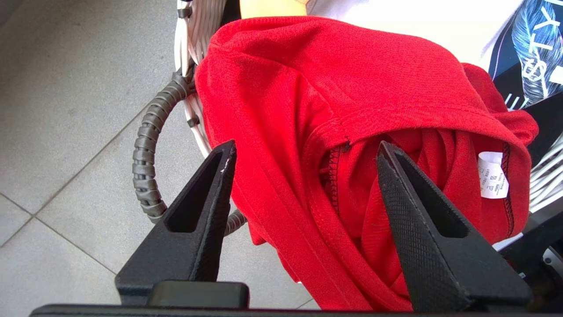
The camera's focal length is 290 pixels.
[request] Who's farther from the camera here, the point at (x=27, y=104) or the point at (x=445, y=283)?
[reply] point at (x=27, y=104)
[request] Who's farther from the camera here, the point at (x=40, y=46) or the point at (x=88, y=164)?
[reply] point at (x=88, y=164)
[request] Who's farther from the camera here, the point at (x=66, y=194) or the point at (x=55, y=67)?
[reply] point at (x=66, y=194)
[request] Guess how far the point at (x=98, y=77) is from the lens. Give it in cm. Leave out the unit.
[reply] 51.7
